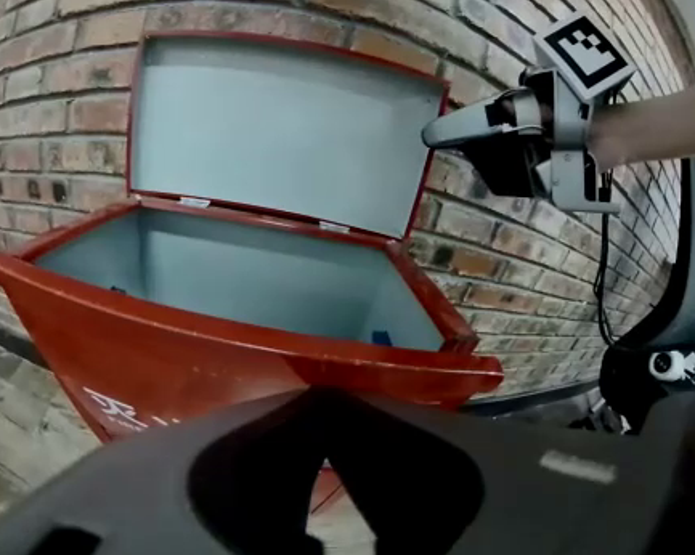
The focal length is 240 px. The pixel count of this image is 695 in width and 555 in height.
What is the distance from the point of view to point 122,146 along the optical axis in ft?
0.688

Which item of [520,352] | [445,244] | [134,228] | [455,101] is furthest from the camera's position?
[520,352]

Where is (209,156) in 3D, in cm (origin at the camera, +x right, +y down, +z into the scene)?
(-15.9, -14.4, 23.6)

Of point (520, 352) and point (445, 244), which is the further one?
point (520, 352)

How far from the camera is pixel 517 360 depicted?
1.979 ft

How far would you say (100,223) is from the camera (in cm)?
15.0

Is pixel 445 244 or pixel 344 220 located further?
pixel 445 244

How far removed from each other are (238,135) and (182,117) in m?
0.076

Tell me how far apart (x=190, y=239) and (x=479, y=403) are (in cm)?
86.3

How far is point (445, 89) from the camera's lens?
240 mm

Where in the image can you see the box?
[199, 345]

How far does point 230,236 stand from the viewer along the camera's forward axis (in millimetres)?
269

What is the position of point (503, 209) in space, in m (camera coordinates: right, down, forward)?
(0.254, -0.108, 0.358)

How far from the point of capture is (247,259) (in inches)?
11.28

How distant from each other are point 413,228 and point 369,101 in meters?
0.180

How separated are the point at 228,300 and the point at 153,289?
116 millimetres

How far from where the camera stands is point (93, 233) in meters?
0.157

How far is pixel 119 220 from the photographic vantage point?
0.647ft
